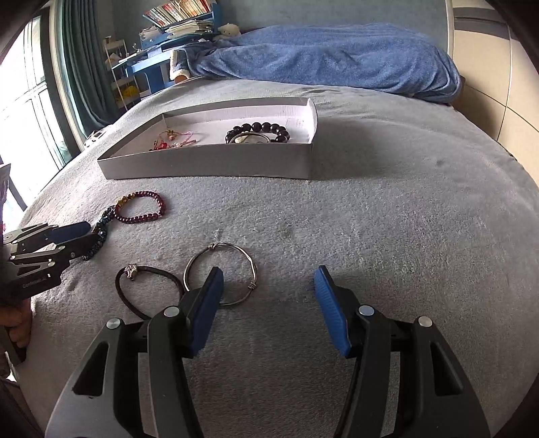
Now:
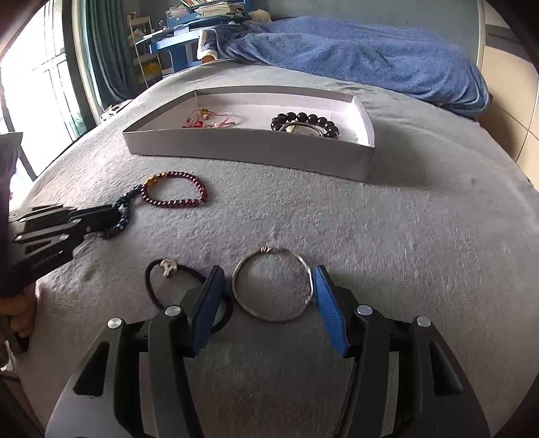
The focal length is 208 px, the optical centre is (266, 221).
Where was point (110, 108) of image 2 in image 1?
[93, 134]
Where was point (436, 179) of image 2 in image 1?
[394, 166]
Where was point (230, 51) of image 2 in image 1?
[201, 68]
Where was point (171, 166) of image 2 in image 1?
[139, 187]
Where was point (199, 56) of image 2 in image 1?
[172, 77]
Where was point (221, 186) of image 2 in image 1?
[177, 199]
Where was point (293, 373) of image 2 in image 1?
[227, 358]
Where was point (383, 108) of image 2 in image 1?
[345, 106]
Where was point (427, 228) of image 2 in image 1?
[378, 214]
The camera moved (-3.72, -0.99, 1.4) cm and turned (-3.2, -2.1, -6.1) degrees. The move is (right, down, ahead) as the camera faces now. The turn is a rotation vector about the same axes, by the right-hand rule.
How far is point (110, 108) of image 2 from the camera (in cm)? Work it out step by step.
Match in image 1: (93, 134)
Lens distortion: too large to triangulate
Depth by eye ≈ 118.4 cm
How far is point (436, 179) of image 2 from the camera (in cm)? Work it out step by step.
Match in image 1: (394, 166)
Lens distortion: too large to triangulate
Depth by eye ≈ 18.1 cm
